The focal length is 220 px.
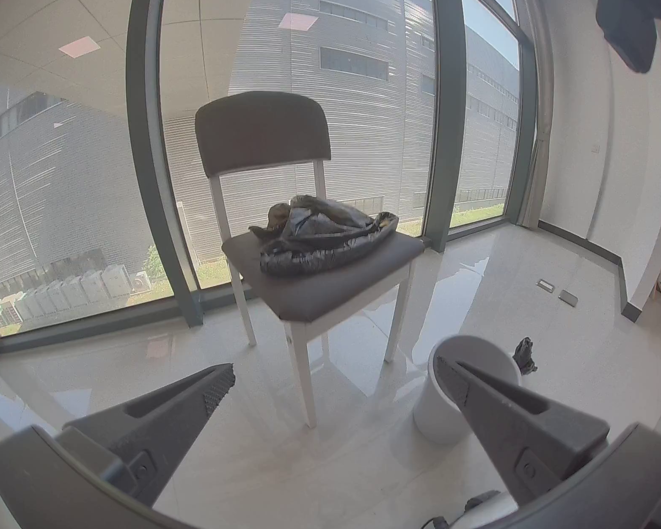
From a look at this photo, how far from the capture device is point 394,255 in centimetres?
43.0

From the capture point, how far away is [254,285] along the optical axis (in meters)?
0.374

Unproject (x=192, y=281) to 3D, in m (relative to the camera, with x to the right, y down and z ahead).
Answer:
(-0.576, 0.074, 0.821)

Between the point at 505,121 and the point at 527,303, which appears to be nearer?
the point at 527,303

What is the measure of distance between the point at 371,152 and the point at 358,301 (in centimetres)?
92.3

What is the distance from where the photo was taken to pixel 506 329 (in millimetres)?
778

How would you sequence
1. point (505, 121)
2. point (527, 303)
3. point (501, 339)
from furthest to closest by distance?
point (505, 121), point (527, 303), point (501, 339)

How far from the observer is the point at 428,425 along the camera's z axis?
0.445m

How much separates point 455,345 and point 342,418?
362mm

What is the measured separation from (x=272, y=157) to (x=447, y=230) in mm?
1239

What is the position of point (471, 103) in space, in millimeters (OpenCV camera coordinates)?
(1027, -1149, 1176)

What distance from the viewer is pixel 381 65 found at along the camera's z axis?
2.705 ft

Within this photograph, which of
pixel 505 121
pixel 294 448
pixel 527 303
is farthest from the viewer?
pixel 505 121

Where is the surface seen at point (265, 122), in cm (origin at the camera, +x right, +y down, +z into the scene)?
(-16.7, -36.0, 48.2)

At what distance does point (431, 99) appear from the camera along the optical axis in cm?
104.1

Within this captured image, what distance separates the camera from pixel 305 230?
411 mm

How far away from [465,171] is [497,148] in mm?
599

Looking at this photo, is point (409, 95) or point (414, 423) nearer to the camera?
point (414, 423)

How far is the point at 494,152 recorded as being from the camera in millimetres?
1537

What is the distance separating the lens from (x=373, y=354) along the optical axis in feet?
2.406

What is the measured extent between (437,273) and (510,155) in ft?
5.858

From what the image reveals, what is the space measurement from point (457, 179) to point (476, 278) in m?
0.610

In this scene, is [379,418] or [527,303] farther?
[527,303]
